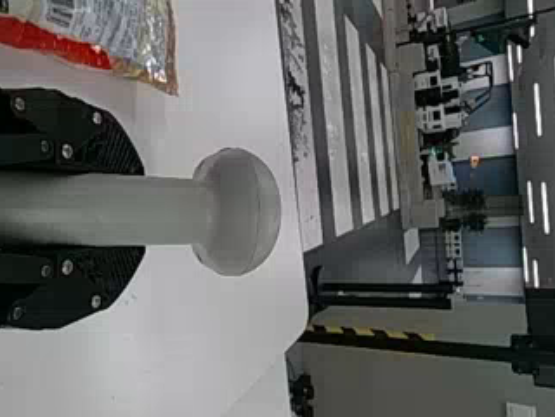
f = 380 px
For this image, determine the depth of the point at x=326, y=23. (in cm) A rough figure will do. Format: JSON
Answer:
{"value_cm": 341}
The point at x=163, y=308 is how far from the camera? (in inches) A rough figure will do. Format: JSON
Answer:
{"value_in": 15}
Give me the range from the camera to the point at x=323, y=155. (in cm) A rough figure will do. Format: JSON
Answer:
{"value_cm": 307}
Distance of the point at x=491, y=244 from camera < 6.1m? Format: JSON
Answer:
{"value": false}
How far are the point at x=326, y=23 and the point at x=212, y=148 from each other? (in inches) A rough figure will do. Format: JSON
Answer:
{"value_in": 134}
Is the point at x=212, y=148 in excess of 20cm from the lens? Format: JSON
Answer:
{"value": true}
